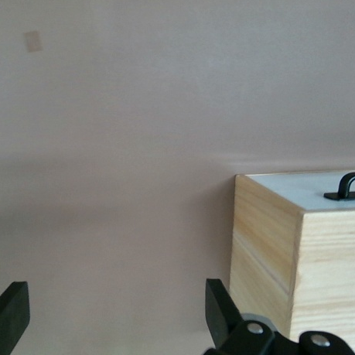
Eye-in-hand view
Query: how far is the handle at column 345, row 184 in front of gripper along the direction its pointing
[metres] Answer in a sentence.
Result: The remaining forward travel before the fingers are even with the handle at column 345, row 184 is 0.231 m.
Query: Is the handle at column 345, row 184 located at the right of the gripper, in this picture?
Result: Yes.
